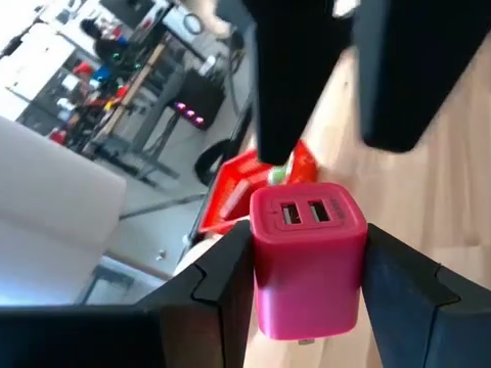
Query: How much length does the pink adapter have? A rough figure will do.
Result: My estimate is 5 cm.
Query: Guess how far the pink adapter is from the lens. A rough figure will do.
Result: The camera is 9 cm from the pink adapter.
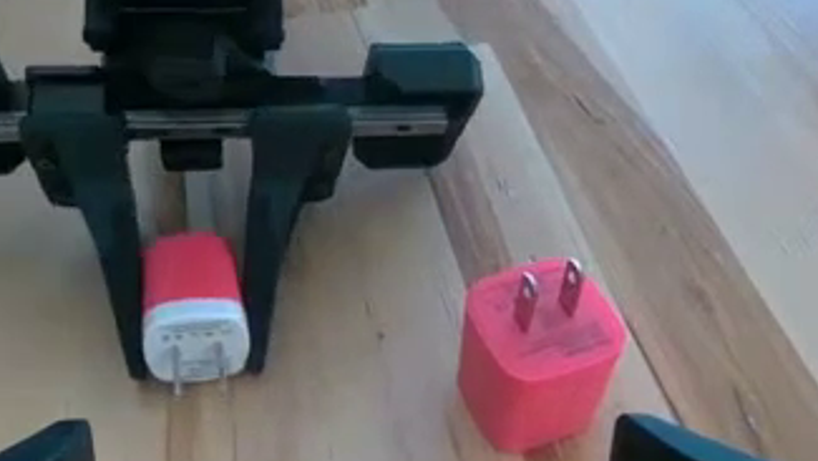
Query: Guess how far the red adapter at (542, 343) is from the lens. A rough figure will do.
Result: The camera is 20 cm from the red adapter at (542, 343).
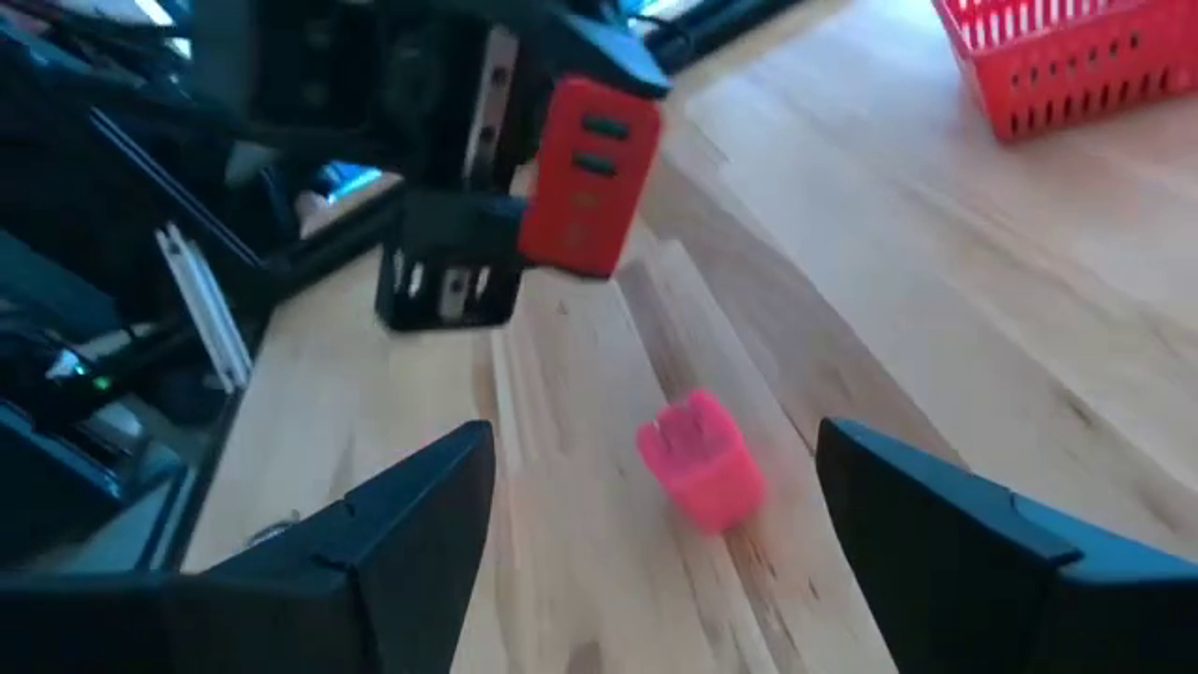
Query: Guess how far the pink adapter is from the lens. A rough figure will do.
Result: The camera is 21 cm from the pink adapter.
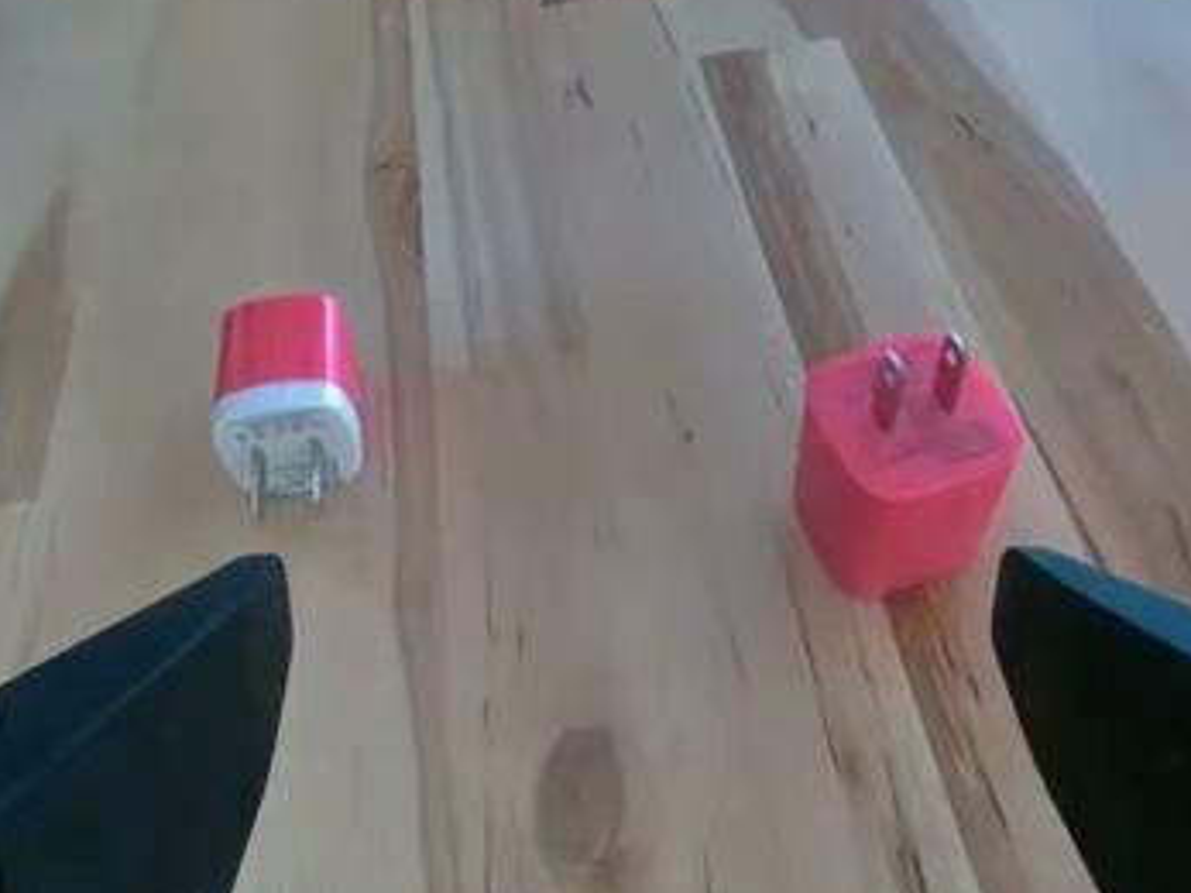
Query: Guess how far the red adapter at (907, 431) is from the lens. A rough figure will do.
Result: The camera is 20 cm from the red adapter at (907, 431).
